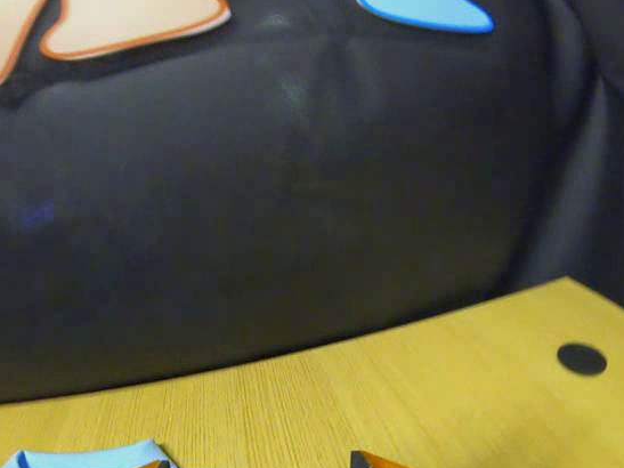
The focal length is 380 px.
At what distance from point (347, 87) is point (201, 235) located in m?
0.183

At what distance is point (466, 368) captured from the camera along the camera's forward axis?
27.4 cm

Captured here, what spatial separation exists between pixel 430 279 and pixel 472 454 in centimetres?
20.7

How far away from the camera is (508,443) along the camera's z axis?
0.186 m

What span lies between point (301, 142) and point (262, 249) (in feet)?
0.336

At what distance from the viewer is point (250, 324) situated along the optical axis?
12.07 inches

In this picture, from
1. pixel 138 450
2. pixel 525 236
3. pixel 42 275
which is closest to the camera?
pixel 138 450

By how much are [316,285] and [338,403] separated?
116mm

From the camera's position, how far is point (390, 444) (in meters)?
0.203

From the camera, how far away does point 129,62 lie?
223 millimetres

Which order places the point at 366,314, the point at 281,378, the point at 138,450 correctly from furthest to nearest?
the point at 366,314
the point at 281,378
the point at 138,450

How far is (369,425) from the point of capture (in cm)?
22.4

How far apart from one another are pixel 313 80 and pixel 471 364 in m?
0.295

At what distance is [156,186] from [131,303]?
0.110 metres

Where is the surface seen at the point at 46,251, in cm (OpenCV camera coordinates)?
(-20.5, 0.5, 23.1)

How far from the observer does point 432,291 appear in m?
0.366

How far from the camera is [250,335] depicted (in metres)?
0.309

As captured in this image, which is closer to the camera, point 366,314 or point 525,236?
point 366,314

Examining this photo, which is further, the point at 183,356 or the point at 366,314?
the point at 366,314

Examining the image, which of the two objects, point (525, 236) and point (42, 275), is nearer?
point (42, 275)

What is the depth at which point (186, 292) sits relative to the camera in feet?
0.916

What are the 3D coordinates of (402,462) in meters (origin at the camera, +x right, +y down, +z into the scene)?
(0.065, 0.160, 0.186)

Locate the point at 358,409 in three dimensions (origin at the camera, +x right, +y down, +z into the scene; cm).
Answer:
(3.9, 14.5, 24.2)
